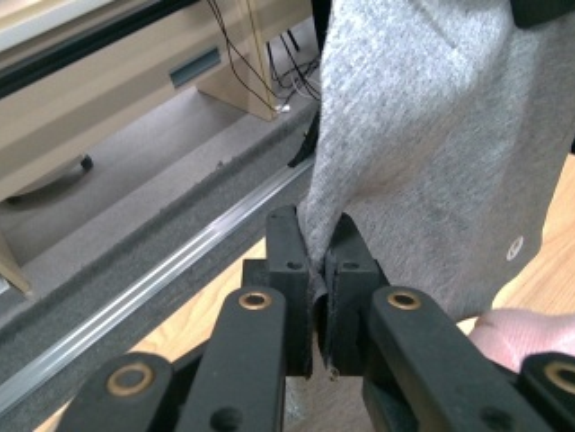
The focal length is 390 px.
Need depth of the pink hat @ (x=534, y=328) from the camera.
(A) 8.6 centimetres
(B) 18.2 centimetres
B
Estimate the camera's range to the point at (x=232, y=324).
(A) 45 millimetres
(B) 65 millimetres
B
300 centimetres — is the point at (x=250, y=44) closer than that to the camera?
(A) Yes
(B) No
A
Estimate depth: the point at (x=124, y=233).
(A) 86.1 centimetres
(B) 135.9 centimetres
B
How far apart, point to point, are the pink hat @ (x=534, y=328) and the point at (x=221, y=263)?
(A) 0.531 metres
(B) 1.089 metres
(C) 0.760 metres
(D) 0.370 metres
B
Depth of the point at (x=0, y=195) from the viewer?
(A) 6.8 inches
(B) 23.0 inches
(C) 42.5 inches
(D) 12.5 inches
C
